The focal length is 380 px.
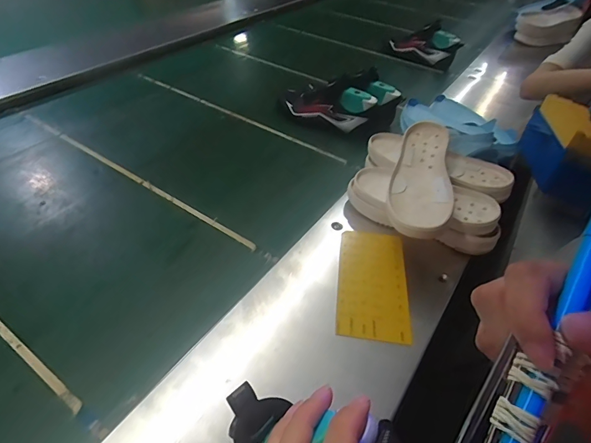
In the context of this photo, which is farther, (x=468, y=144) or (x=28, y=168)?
(x=28, y=168)

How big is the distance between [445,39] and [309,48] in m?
0.444

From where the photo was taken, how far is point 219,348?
45.9 centimetres

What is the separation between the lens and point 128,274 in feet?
1.965

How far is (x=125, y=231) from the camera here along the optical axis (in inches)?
25.43

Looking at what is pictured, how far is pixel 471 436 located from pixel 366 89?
2.487 feet

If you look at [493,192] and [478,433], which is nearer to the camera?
[478,433]

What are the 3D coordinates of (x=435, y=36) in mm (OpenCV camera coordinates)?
(411, -543, 1119)

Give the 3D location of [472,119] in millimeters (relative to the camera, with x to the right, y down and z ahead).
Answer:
(389, -224, 839)

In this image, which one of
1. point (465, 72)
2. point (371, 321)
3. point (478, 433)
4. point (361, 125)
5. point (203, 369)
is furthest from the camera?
point (465, 72)

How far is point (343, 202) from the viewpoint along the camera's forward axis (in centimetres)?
67.3

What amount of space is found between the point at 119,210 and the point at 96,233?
0.057 m

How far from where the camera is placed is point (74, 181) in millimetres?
704

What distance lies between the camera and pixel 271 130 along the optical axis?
865 mm

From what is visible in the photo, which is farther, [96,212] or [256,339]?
[96,212]

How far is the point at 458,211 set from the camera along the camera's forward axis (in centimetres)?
59.1

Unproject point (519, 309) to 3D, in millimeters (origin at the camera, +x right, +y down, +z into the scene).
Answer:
(99, 39, 168)

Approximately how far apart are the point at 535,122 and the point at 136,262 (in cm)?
72.6

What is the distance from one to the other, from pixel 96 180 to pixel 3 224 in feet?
0.529

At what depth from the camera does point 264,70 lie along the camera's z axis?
1.146 m

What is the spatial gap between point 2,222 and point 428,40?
116.4cm

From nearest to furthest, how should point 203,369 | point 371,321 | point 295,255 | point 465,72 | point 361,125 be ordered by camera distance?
point 203,369 < point 371,321 < point 295,255 < point 361,125 < point 465,72

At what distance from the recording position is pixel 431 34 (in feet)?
3.678
